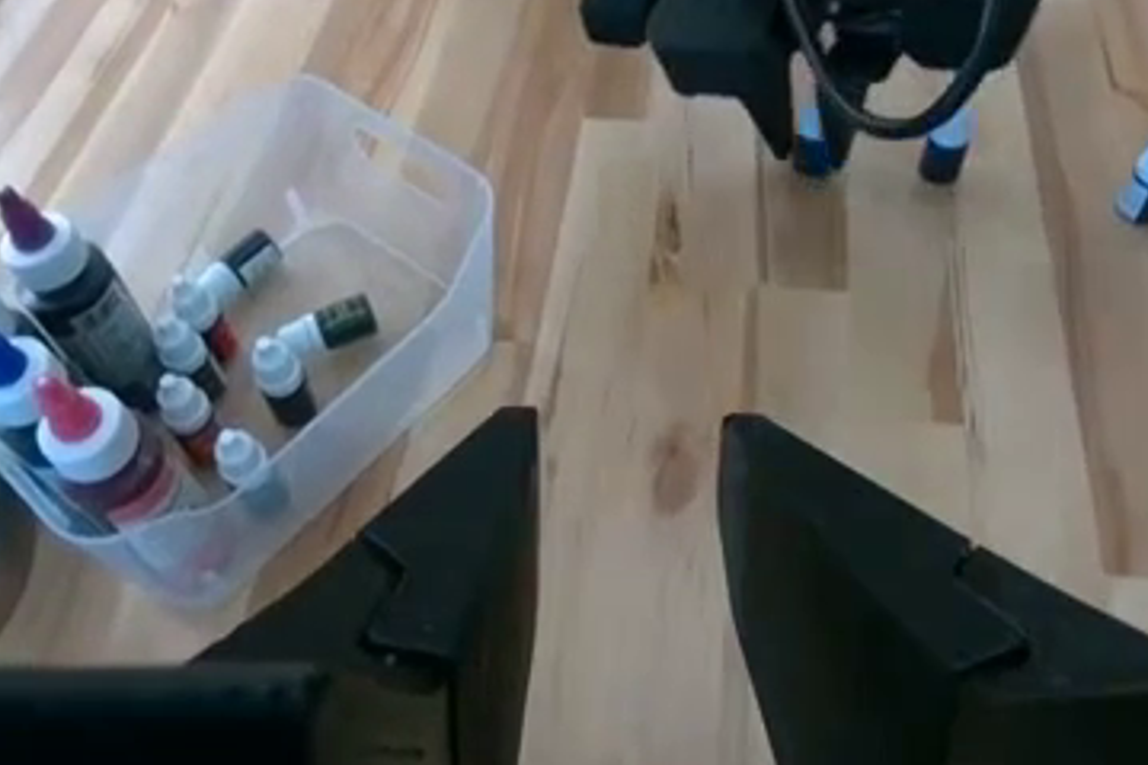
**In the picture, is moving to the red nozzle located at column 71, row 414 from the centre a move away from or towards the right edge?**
away from

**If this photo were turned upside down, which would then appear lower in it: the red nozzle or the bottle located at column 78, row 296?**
the bottle

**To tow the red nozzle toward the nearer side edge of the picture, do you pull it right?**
no

